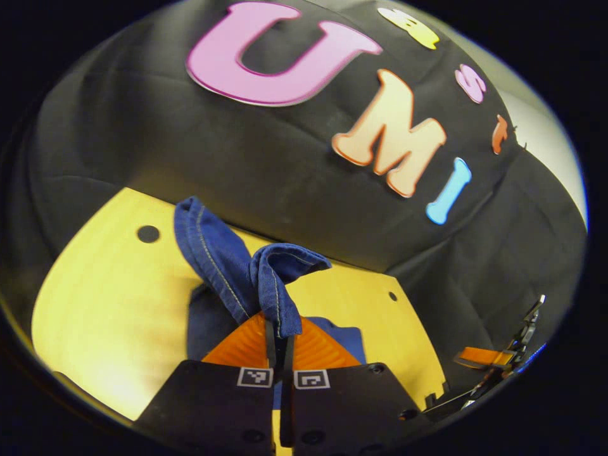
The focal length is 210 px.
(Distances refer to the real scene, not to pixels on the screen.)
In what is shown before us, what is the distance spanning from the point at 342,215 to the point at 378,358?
47.0 cm

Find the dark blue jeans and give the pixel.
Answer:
(235, 272)

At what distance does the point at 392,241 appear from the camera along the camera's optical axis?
605mm

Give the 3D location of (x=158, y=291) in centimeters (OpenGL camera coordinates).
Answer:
(-27.8, -13.8, -29.8)

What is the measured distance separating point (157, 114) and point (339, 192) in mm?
435

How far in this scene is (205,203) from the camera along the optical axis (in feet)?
1.403

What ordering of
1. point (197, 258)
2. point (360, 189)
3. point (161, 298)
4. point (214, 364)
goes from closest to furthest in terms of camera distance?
point (214, 364) → point (197, 258) → point (161, 298) → point (360, 189)

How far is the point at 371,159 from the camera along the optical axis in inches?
15.60

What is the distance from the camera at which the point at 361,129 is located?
346mm

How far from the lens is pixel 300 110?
30.8cm

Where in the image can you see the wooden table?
(102, 304)

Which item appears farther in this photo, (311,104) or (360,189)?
(360,189)

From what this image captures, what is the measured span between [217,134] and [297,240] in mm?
360

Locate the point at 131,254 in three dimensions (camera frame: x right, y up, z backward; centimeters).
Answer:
(-36.2, -6.4, -31.0)

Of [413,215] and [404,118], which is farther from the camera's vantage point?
[413,215]

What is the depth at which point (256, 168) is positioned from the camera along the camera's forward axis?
382 mm

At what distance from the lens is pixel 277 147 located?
1.169 ft

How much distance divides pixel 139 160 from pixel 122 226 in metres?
0.182

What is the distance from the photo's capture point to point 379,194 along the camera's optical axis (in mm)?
464
